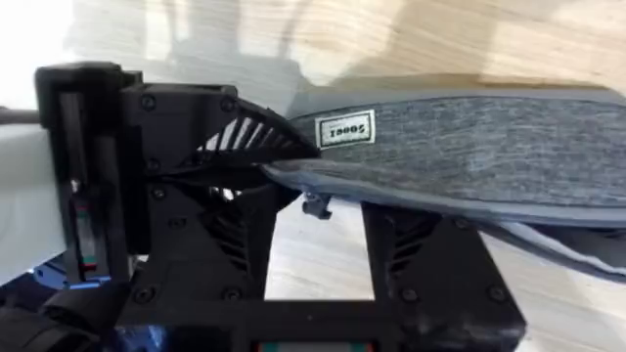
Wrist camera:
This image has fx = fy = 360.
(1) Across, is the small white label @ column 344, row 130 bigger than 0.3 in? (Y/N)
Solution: Y
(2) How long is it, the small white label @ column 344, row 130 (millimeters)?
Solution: 36 mm
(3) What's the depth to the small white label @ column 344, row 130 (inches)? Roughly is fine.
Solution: 8 in
